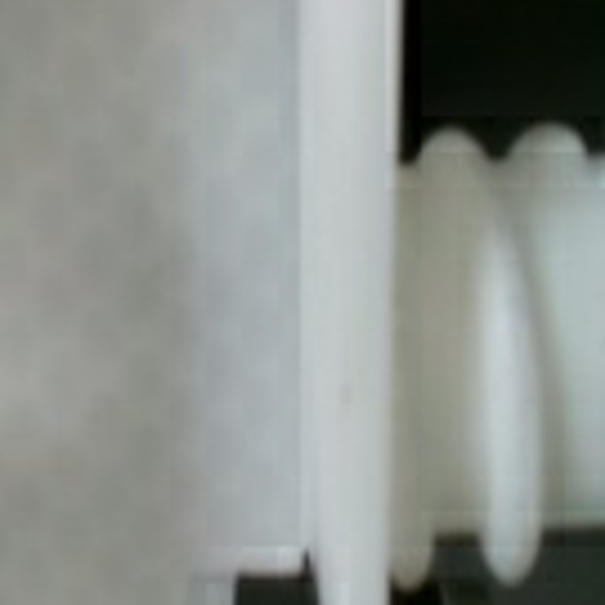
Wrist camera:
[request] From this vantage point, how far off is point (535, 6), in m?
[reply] 0.100
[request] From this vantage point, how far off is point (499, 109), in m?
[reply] 0.102
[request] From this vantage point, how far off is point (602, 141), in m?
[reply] 0.104
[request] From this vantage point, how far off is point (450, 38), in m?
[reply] 0.099
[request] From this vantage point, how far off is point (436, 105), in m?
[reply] 0.101
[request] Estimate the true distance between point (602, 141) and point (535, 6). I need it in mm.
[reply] 16
